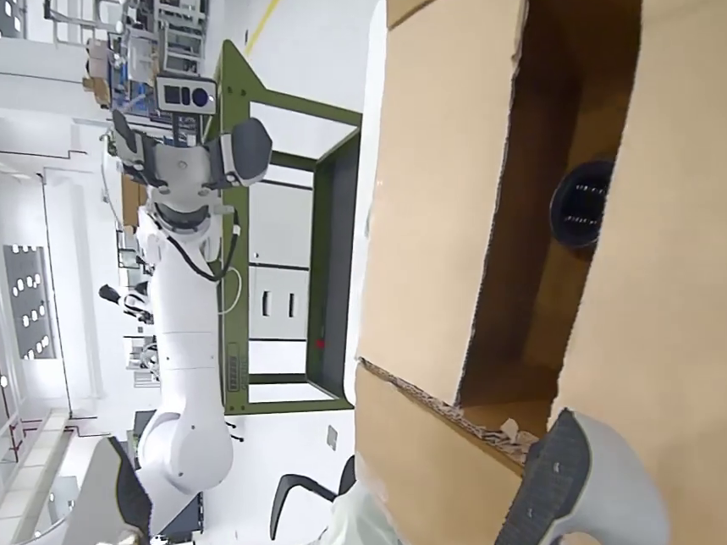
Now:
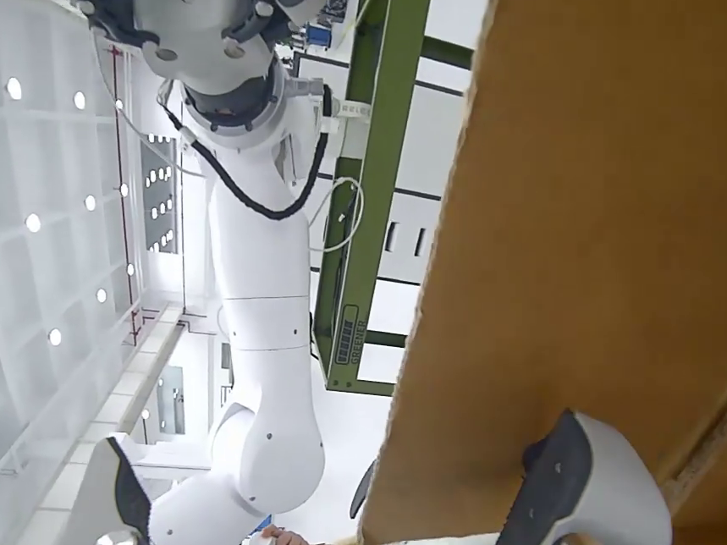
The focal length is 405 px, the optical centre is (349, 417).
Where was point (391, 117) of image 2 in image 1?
[236, 204]
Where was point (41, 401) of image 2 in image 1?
out of view
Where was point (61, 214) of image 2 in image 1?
out of view
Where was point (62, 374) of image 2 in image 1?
out of view
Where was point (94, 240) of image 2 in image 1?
out of view
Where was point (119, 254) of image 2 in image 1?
out of view
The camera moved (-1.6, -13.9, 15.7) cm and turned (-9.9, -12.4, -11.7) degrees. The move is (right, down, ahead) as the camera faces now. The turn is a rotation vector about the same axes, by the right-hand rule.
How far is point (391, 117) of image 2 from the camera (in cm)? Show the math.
Same point in image 1: (236, 204)
Lens distortion: too large to triangulate
Depth ≈ 54.6 cm
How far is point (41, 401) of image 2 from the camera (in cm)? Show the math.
Same point in image 1: out of view, so can't triangulate
Depth ≈ 548.2 cm
